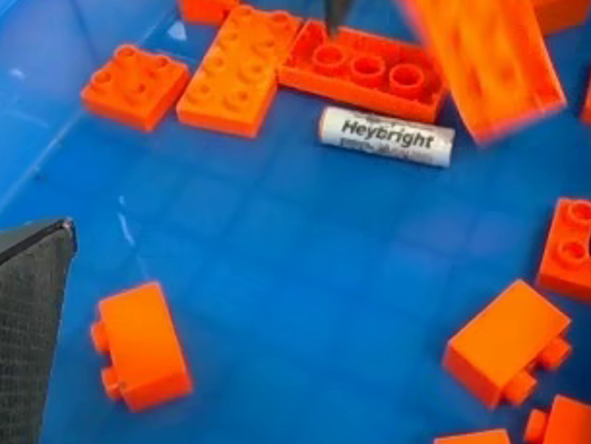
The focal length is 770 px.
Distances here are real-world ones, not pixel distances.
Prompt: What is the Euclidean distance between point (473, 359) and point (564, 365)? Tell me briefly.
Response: Estimated: 1 inch.

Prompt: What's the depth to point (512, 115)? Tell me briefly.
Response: Looks like 9 inches.

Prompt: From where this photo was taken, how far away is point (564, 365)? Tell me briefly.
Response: Approximately 9 inches.

